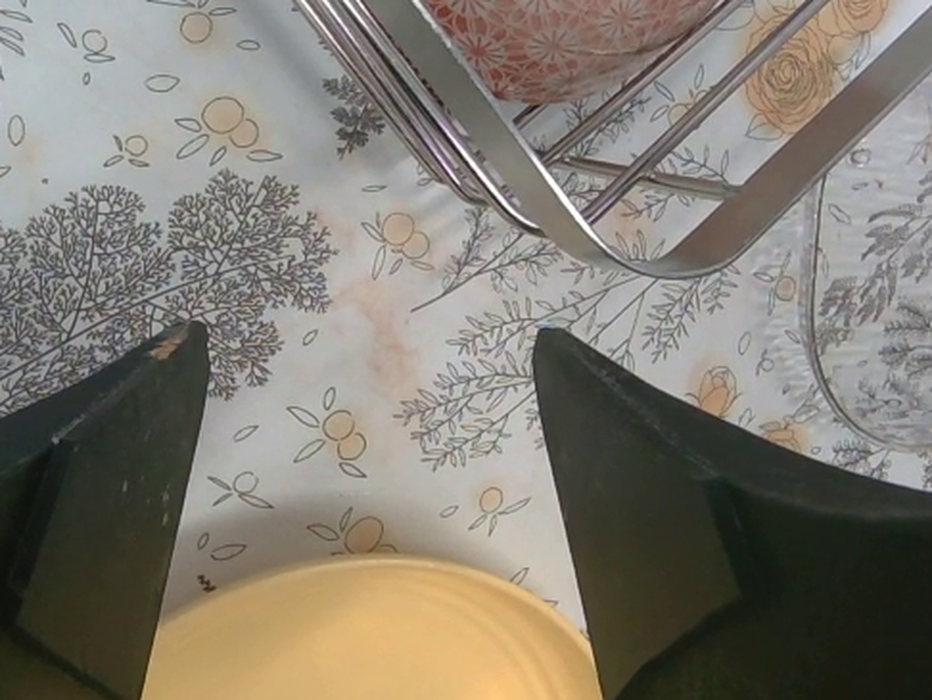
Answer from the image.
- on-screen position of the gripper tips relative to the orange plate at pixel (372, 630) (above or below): above
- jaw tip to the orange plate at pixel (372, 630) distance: 4.9 inches
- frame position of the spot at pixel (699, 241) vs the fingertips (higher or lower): higher
